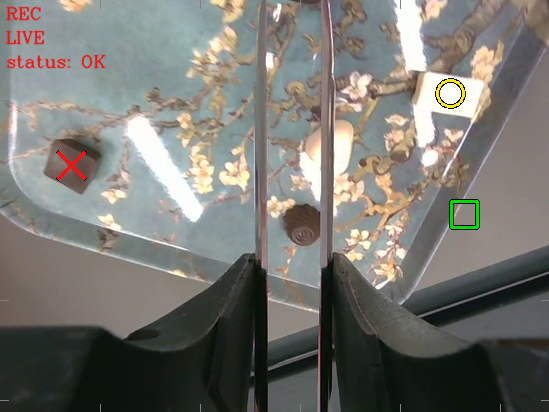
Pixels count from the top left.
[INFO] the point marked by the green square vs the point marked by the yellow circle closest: the point marked by the yellow circle
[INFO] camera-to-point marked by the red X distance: 9.5 in
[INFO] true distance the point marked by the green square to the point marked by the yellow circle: 3.7 in
